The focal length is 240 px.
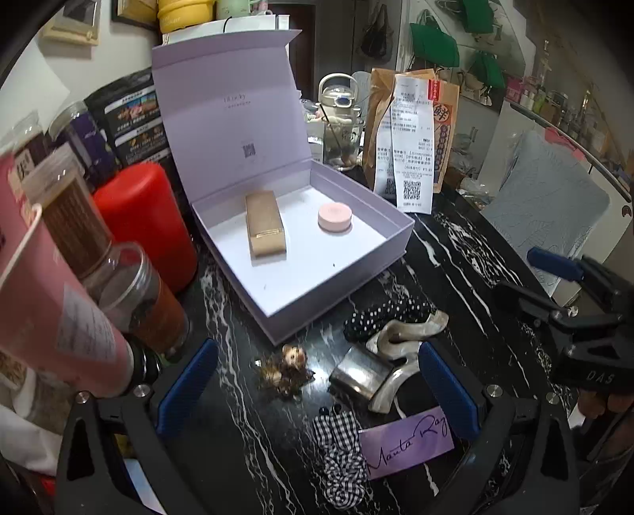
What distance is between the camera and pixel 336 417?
0.174 meters

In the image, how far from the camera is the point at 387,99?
12.18 inches

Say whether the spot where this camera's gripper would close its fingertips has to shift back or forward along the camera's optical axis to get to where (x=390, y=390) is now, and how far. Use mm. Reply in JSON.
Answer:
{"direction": "forward", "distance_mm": 55}

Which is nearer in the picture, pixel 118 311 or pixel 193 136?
pixel 118 311

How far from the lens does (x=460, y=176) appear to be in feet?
5.037

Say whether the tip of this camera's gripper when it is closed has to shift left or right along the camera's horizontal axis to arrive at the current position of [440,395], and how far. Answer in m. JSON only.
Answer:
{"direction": "right", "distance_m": 0.051}

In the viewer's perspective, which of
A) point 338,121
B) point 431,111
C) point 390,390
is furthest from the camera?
point 338,121

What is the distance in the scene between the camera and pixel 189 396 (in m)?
0.076

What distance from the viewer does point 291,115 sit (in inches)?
13.46

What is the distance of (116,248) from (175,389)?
17.5cm

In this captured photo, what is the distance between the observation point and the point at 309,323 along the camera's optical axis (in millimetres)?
261

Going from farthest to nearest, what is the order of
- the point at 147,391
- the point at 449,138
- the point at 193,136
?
the point at 449,138, the point at 193,136, the point at 147,391

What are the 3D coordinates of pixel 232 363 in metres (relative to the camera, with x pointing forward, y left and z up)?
(0.227, 0.086, -0.098)

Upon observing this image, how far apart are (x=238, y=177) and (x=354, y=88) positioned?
37.3 cm

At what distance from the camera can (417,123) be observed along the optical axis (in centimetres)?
32.9

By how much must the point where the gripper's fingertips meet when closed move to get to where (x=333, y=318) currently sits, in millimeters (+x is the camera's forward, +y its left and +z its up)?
(136, -20, -21)

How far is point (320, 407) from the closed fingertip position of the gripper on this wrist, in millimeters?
121

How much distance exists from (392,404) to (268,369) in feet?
0.412

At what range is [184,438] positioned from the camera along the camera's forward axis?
0.169 metres

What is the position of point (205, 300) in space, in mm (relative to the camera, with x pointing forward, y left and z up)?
(275, 136, -39)

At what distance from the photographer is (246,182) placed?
34.5 cm

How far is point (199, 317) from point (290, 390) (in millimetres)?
137

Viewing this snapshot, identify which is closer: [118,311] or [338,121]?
[118,311]

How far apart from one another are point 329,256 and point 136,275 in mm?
232

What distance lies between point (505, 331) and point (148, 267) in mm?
420

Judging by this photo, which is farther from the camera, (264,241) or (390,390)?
(264,241)

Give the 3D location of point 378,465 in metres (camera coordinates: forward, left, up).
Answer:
(0.153, -0.054, -0.169)
